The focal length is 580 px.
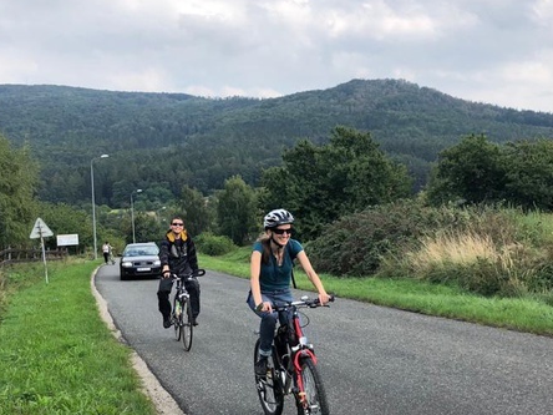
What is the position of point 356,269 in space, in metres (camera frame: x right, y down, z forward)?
(2.80, 2.21, 20.49)

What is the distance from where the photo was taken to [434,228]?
1880 cm

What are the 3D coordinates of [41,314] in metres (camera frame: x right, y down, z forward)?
(-4.82, 2.20, 11.49)

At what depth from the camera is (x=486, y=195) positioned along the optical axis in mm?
49210

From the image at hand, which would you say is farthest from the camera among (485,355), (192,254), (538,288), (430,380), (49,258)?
(49,258)

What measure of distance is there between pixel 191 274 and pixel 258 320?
231 centimetres

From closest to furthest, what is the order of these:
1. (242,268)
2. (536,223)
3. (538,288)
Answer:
1. (538,288)
2. (536,223)
3. (242,268)

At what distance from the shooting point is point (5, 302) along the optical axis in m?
13.9

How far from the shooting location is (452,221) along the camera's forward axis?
729 inches

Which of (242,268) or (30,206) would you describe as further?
(30,206)

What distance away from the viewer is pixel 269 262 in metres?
4.99

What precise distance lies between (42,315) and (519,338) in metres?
8.64

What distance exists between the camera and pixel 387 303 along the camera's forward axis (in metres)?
12.5

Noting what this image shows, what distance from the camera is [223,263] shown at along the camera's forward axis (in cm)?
3765

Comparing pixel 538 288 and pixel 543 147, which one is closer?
pixel 538 288

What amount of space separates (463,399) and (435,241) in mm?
12339

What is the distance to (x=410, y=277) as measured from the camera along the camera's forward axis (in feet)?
55.3

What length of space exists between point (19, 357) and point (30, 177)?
34.1m

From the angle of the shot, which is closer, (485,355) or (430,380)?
(430,380)

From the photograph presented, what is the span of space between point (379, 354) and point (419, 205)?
1556cm

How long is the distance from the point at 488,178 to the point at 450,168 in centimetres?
318

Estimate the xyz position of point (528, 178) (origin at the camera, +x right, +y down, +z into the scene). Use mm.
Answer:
(19094, -2106, 45533)

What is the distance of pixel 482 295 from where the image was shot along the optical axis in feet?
43.5
